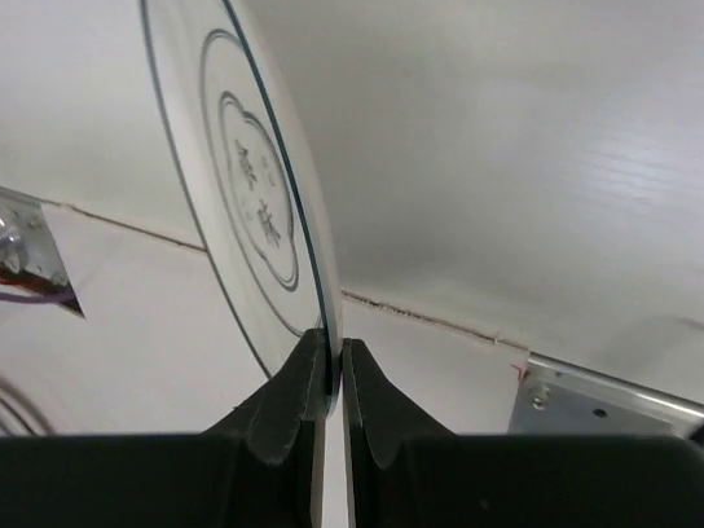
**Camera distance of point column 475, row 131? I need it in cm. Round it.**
about 23 centimetres

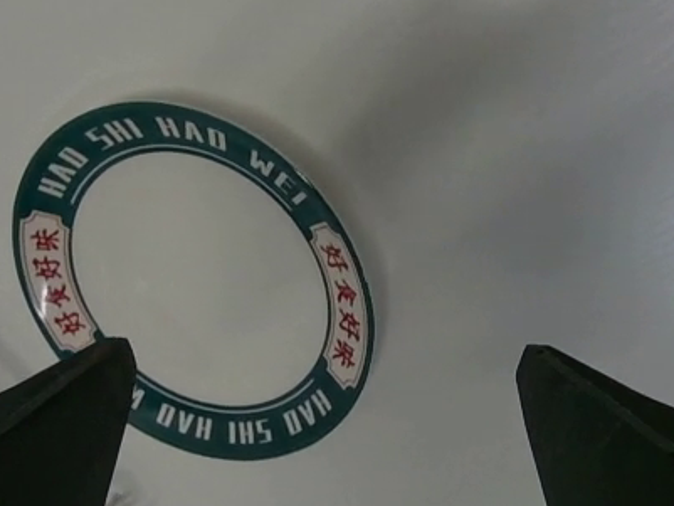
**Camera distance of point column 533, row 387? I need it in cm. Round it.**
about 14 centimetres

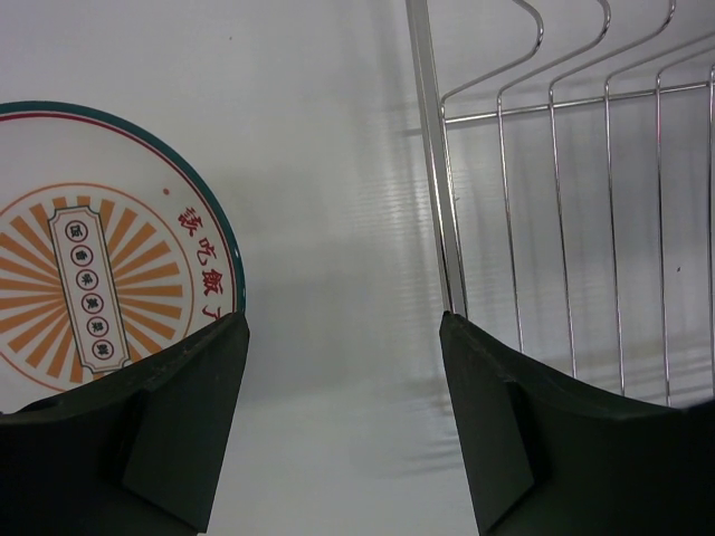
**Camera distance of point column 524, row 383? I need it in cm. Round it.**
about 8 centimetres

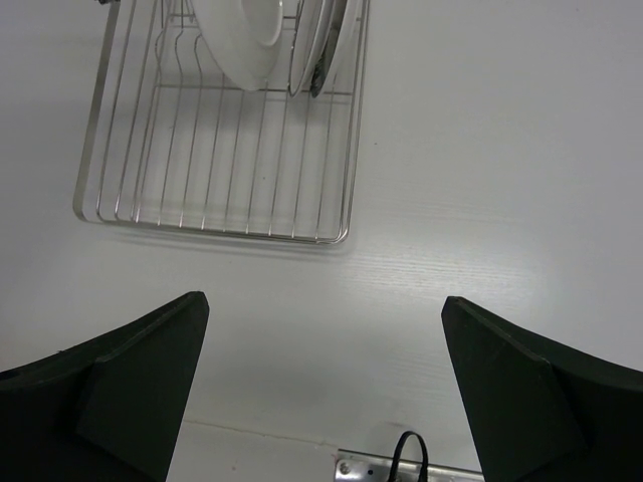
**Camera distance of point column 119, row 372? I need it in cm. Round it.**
about 9 centimetres

